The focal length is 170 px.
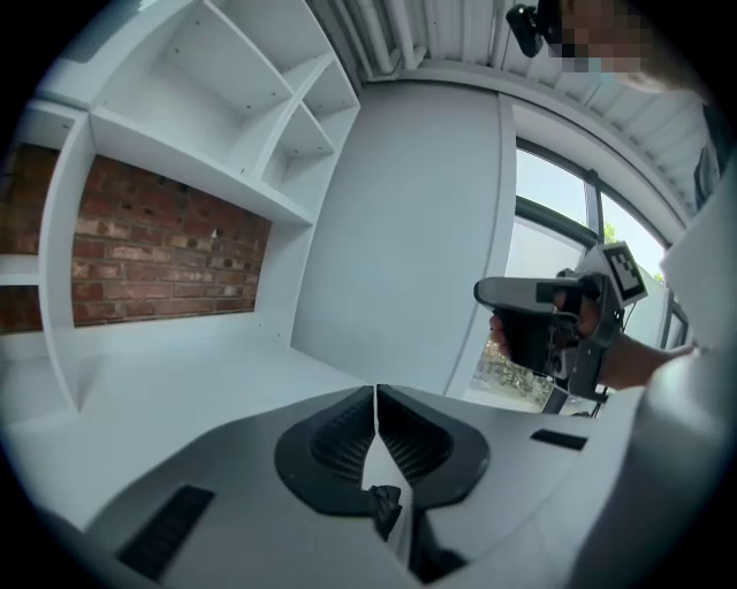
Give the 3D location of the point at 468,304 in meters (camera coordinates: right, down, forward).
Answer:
(0.465, 0.040, 0.761)

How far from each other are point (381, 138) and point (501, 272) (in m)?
1.032

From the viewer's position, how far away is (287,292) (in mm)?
644

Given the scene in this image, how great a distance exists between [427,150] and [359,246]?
2.265ft

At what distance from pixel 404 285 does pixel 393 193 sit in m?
0.500

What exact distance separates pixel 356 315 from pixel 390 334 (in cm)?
20.4

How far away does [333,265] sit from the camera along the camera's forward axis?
942 mm

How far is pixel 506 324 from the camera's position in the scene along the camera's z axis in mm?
158

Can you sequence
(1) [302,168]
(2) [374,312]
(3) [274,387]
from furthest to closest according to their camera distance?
(2) [374,312]
(1) [302,168]
(3) [274,387]

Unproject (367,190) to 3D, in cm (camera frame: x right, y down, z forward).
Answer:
(-1.2, -59.1, 88.3)

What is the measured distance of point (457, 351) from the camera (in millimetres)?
774

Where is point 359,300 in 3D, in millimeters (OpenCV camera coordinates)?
(-53, 27, 903)

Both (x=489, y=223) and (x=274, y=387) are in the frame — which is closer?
(x=274, y=387)

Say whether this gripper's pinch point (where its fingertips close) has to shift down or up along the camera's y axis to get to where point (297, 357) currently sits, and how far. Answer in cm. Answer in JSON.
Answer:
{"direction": "down", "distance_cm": 18.4}

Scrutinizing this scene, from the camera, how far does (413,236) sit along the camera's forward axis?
82.3 cm

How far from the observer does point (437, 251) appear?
0.796m

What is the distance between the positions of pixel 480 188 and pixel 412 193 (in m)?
0.361

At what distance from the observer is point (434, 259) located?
2.623 feet

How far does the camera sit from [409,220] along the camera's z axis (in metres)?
0.828

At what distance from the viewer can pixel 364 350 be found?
2.950ft

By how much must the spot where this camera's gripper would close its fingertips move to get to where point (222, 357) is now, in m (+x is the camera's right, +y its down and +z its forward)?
(-0.483, 0.146, 0.335)

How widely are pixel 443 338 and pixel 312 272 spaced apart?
2.615 ft

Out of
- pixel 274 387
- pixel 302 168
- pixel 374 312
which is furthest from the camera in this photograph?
pixel 374 312

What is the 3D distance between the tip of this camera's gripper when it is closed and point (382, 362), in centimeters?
82.2

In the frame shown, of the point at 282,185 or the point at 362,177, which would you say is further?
the point at 362,177

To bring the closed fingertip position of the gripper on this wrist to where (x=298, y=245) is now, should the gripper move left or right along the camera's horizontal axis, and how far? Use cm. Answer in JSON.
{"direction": "left", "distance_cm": 28.2}
